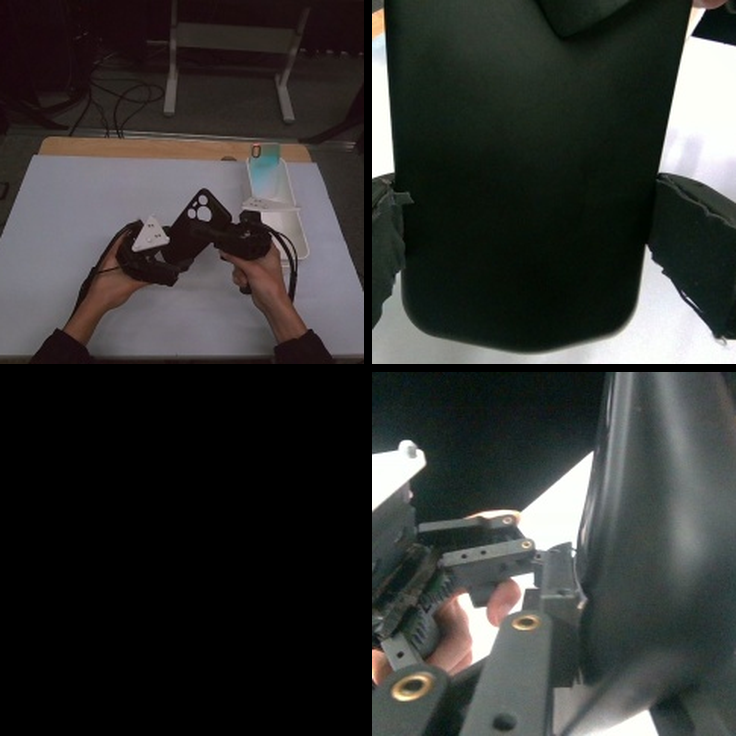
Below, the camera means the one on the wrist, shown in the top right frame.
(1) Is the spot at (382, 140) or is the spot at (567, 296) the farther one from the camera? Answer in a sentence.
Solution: Of the spot at (382, 140) and the spot at (567, 296), the one with the larger depth is the spot at (382, 140).
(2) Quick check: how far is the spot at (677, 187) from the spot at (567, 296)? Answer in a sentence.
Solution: A straight line from the spot at (677, 187) to the spot at (567, 296) would be 4.2 cm long.
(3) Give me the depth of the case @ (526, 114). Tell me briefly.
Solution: The depth of the case @ (526, 114) is 8.4 cm.
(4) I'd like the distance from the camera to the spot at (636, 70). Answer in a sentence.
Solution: The distance from the camera to the spot at (636, 70) is 8.6 cm.
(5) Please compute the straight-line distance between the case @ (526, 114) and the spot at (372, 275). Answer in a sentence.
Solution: The distance of the case @ (526, 114) from the spot at (372, 275) is about 5.4 cm.
